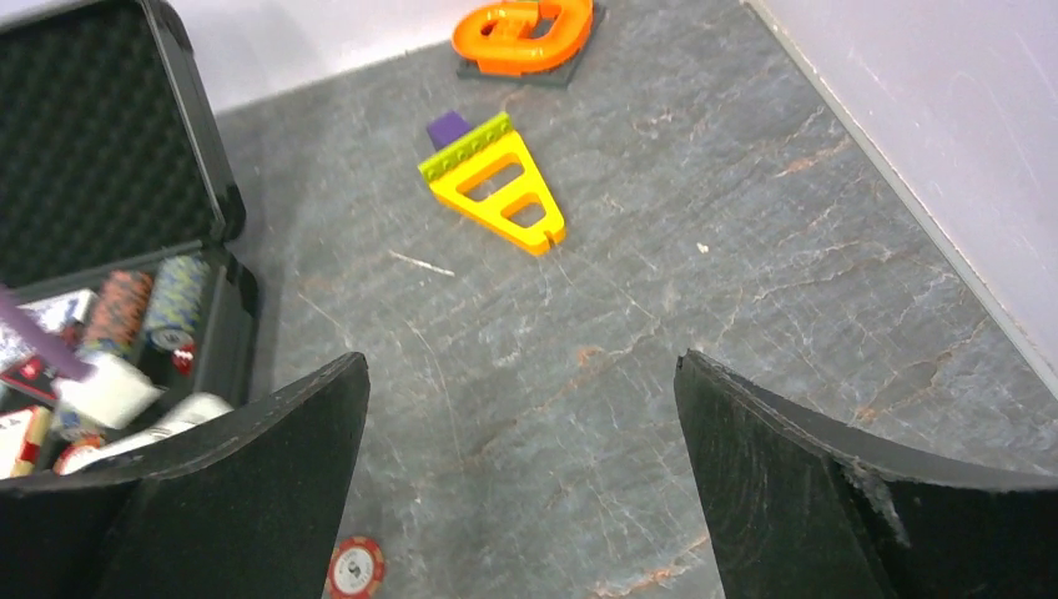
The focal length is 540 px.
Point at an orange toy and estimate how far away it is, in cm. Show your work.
Location: (494, 40)
Opposite edges: (453, 38), (588, 38)
Size in pixels = 588 - 453 = 135 px
Real size: about 14.4 cm
Depth = focal length * real size / size in pixels = 540 * 14.4 / 135 = 57.6 cm
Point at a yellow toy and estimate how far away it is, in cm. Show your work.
Location: (490, 149)
Opposite edges: (467, 216), (539, 172)
Size in pixels = sqrt((539 - 467)^2 + (216 - 172)^2) = 84 px
Real size: about 7.4 cm
Depth = focal length * real size / size in pixels = 540 * 7.4 / 84 = 47.6 cm
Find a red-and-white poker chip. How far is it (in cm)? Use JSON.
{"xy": [358, 562], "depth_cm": 34.6}
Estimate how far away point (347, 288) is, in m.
0.47
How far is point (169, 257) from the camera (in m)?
0.46
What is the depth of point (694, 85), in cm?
50.7
